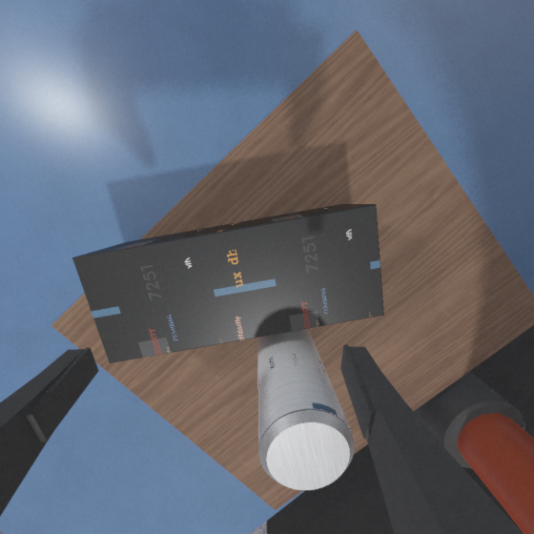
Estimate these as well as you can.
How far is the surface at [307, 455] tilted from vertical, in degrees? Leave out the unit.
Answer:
90
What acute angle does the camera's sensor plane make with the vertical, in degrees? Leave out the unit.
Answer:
77
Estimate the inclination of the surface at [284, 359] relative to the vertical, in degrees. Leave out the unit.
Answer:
0
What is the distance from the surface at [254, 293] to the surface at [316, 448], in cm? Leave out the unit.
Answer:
10
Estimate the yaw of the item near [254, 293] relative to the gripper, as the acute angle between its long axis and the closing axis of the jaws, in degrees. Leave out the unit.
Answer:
9
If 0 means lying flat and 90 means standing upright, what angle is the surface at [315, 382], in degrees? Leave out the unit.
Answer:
90
